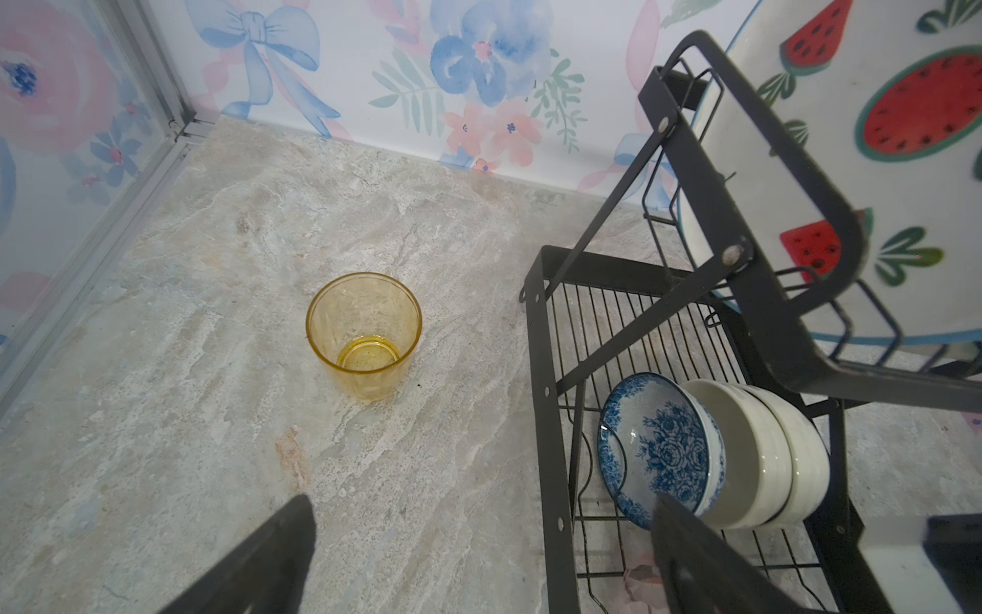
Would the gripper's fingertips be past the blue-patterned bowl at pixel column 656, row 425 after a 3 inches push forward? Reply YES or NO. NO
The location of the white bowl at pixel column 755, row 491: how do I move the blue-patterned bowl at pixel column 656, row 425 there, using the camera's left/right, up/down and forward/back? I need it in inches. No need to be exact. right by 1, down by 1 and back by 3
